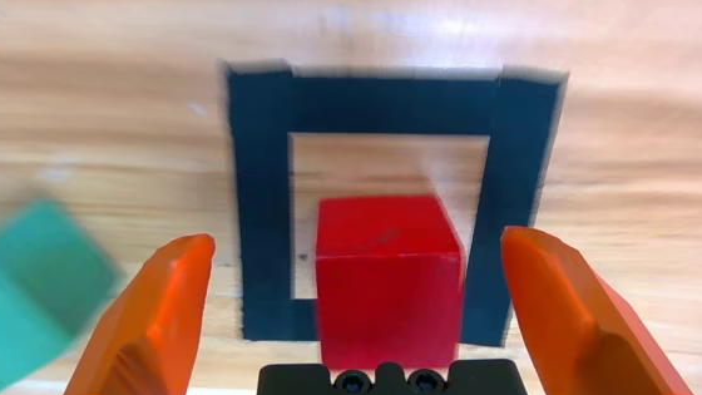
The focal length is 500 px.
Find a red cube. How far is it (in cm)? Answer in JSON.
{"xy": [390, 252], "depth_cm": 13.0}
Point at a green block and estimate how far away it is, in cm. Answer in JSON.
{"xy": [10, 305], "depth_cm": 14.1}
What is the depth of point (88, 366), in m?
0.087
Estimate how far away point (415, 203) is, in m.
0.161
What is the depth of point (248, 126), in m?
0.157
